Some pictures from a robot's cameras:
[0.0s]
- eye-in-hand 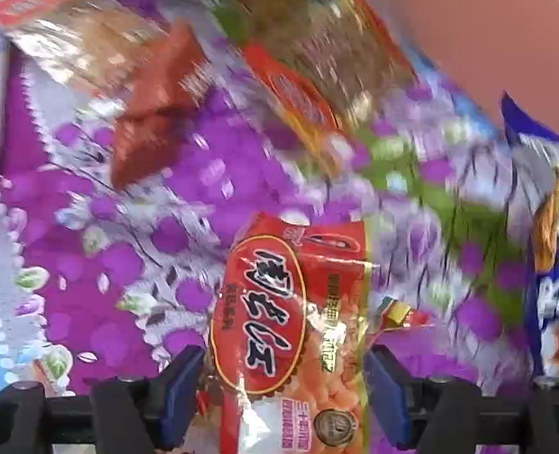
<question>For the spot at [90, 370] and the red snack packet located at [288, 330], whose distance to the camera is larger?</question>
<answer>The spot at [90, 370]</answer>
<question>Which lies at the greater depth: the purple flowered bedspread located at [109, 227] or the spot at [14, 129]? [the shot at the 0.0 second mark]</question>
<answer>The spot at [14, 129]</answer>
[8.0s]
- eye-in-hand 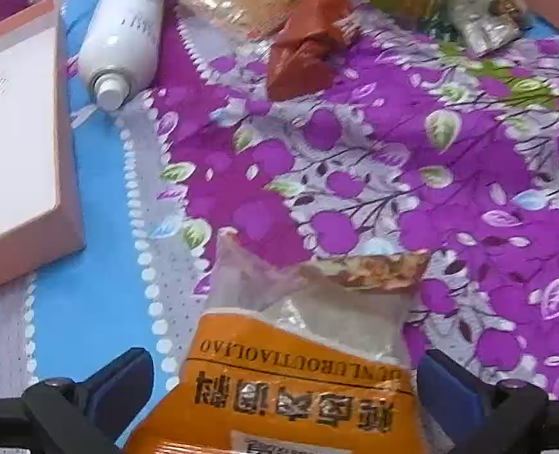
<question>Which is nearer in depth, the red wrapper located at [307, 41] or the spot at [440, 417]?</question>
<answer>The spot at [440, 417]</answer>
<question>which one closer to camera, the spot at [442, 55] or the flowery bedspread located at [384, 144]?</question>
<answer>The flowery bedspread located at [384, 144]</answer>
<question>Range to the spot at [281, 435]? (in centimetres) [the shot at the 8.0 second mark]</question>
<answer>12.2 cm</answer>
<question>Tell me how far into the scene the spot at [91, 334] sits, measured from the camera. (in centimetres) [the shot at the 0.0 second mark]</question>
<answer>22.3 cm</answer>
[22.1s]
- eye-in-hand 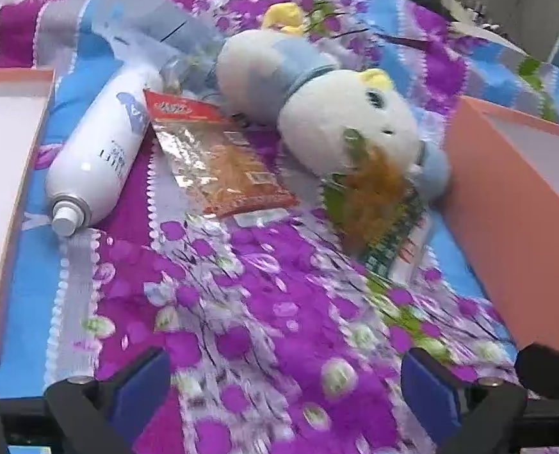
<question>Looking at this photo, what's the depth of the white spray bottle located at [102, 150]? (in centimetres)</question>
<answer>33.6 cm</answer>
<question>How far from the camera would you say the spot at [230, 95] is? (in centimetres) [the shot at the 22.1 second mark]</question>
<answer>47.6 cm</answer>
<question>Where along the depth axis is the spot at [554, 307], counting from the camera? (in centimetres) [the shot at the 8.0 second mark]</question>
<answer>17.7 cm</answer>
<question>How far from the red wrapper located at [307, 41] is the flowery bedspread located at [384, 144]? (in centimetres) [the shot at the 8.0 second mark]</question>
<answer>9.9 cm</answer>
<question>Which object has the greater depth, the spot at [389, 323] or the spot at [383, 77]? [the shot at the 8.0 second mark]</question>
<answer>The spot at [383, 77]</answer>
